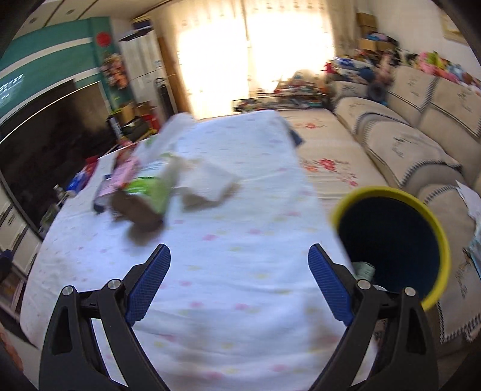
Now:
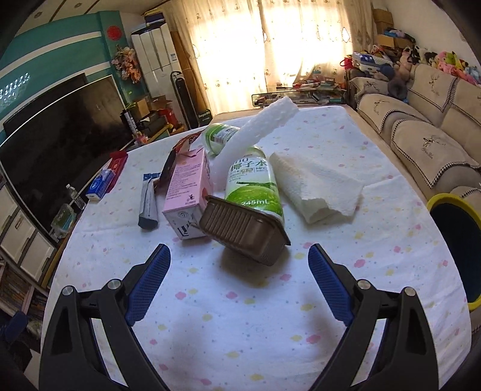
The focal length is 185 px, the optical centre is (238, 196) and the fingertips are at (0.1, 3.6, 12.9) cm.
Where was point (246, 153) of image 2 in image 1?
[159, 158]
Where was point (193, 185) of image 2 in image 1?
[118, 180]
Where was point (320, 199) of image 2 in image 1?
[185, 188]
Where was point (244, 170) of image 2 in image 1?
[145, 170]
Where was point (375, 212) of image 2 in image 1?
[247, 199]
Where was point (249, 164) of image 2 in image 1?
[152, 165]
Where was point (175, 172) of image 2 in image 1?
[114, 173]
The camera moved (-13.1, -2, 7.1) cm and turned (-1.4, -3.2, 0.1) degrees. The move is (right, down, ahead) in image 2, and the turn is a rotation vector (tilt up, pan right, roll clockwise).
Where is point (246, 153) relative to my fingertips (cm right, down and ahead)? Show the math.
Match in image 1: (159, 158)
Lens distortion: too large to triangulate
Depth ≈ 22.5 cm
Right of the camera = (x − centre x) × depth ÷ focal length = (246 − 238) × 22.5 ÷ 185 = 1.0 cm
Down from the camera = (y − centre y) × depth ÷ focal length = (153 − 196) × 22.5 ÷ 185 = -5.2 cm
Offset = (right, down, depth) − fingertips = (1.0, -5.2, 22.5) − (0.1, 3.6, 12.9) = (0.9, -8.8, 9.6) cm
If I closed now, would that point be between the fingertips? no
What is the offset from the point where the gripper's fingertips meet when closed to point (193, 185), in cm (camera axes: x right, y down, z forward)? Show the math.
Match in image 1: (118, 180)
Lens distortion: too large to triangulate
Depth ≈ 19.4 cm
Right of the camera ≈ -4.9 cm
Down from the camera ≈ -1.2 cm
Offset = (right, down, depth) − fingertips = (-4.9, -1.2, 19.4) − (0.1, 3.6, 12.9) = (-5.0, -4.8, 6.5) cm
If I closed now, would that point be between the fingertips? no
